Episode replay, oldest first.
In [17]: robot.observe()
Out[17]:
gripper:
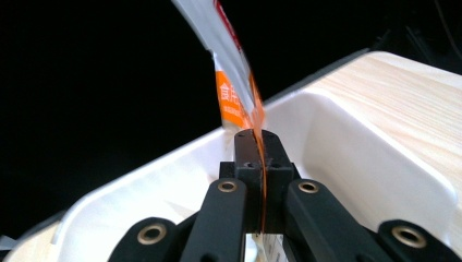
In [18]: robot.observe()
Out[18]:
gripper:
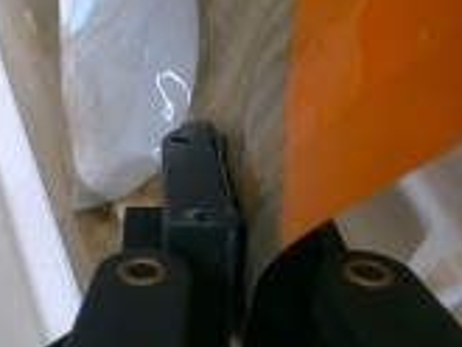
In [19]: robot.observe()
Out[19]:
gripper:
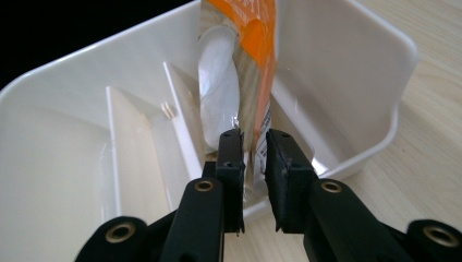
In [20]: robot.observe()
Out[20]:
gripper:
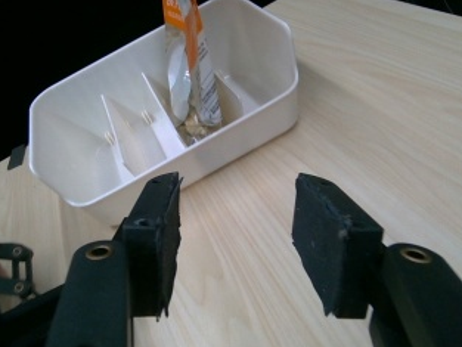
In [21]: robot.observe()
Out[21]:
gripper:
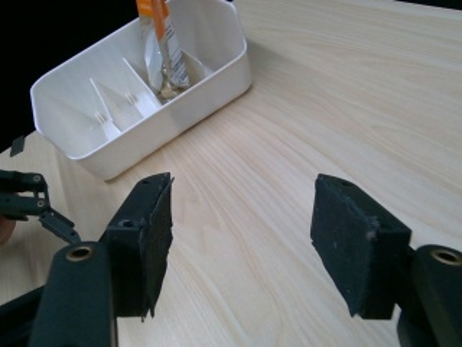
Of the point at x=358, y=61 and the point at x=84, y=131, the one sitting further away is the point at x=84, y=131.
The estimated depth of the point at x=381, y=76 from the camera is 32.2 cm.
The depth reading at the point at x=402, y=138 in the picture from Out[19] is 18.0 cm.
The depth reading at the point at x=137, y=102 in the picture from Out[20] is 36.0 cm.
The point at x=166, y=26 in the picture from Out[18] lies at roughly 11.5 cm from the camera.
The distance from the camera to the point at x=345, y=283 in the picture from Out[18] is 7.1 cm.
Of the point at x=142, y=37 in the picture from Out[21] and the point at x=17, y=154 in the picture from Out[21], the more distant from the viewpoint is the point at x=17, y=154 in the picture from Out[21].
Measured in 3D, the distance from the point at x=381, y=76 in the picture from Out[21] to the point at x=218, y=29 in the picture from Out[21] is 19.5 cm.
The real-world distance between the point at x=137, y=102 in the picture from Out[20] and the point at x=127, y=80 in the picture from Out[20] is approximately 2.9 cm.
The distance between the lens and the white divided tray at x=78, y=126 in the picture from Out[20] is 34.6 cm.
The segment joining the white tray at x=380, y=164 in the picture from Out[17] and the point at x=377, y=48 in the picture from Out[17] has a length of 116.8 cm.
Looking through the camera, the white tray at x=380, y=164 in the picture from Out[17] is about 15.7 cm away.
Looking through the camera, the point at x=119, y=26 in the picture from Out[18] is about 12.4 cm away.
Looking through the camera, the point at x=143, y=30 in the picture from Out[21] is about 37.6 cm away.
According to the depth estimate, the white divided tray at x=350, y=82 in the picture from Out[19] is 16.6 cm from the camera.
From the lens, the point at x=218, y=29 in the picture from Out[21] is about 38.7 cm away.
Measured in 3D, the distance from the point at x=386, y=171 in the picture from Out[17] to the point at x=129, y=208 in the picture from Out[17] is 20.6 cm.
